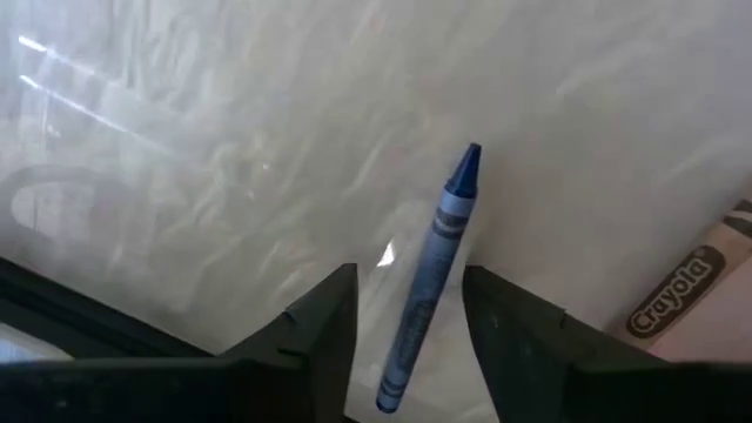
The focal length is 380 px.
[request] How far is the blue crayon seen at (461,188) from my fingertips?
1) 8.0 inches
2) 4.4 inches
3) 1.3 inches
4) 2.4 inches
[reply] 3) 1.3 inches
